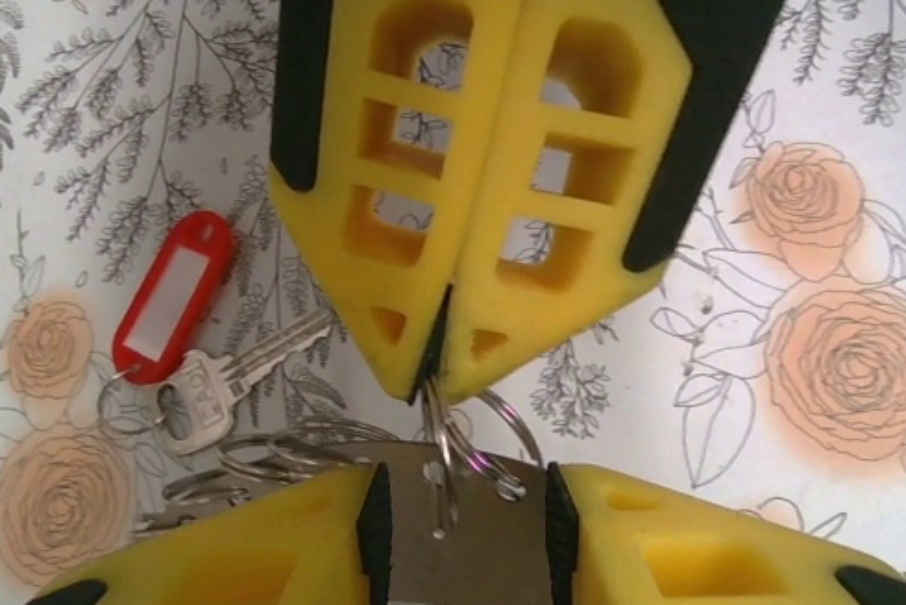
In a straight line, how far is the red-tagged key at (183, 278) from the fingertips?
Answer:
Approximately 12 cm
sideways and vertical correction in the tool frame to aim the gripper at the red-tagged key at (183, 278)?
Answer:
Left by 7 cm and down by 2 cm
